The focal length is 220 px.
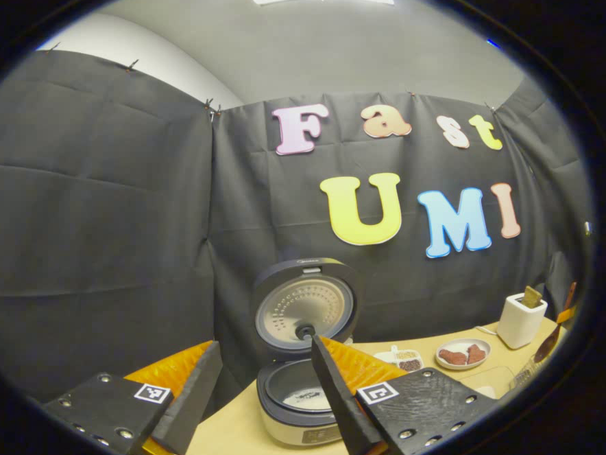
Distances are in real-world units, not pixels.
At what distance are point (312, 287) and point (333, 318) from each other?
11.0cm

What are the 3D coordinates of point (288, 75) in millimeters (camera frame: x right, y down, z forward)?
(-84, -2155, 2124)

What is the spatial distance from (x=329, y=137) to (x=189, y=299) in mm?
1063

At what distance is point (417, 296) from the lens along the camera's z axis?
815 mm

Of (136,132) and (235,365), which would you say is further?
(235,365)

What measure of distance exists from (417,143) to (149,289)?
138.9 centimetres

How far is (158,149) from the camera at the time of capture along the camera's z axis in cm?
74.5

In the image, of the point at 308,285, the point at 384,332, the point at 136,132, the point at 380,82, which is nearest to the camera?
the point at 308,285

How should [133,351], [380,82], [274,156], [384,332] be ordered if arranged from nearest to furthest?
[133,351]
[384,332]
[274,156]
[380,82]

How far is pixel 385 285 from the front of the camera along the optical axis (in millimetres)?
848

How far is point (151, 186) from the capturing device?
70.2cm

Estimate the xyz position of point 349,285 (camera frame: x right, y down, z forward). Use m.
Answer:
(0.096, 0.131, 0.419)

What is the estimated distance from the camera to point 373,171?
937mm

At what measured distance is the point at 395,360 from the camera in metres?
0.545

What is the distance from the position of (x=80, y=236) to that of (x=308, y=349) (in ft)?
2.416

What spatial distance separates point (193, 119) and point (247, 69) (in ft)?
5.924

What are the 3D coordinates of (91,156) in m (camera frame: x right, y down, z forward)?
(-0.694, -0.286, 0.437)

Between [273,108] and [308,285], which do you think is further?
[273,108]

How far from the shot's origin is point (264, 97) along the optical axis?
2.554 metres

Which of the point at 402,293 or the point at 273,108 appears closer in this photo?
the point at 402,293

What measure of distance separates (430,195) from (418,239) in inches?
9.28

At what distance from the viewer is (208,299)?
86.4 centimetres

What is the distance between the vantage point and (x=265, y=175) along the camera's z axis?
3.278ft
